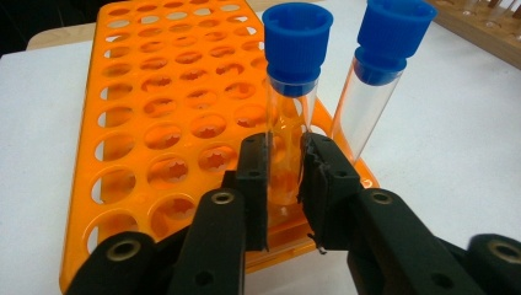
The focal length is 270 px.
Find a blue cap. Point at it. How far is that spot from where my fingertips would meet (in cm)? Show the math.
Where the fingertips would meet: pixel (283, 165), depth ≈ 11.4 cm
Blue cap: pixel (297, 21), depth ≈ 5.8 cm
Forward = object depth - fingertip depth = 5.8 - 11.4 = -5.6 cm
Right of the fingertips ≈ -0.1 cm
Down from the fingertips ≈ -3.5 cm
Straight-line distance = √(forward² + right² + down²) = √((-5.6)² + (-0.1)² + (-3.5)²) = 6.6 cm
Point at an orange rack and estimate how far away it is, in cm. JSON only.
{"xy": [175, 108], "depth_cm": 14.5}
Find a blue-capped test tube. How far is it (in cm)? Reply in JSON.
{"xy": [397, 19], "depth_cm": 6.1}
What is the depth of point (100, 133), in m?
0.131
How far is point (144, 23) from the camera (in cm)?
20.8
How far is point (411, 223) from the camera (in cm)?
6.1
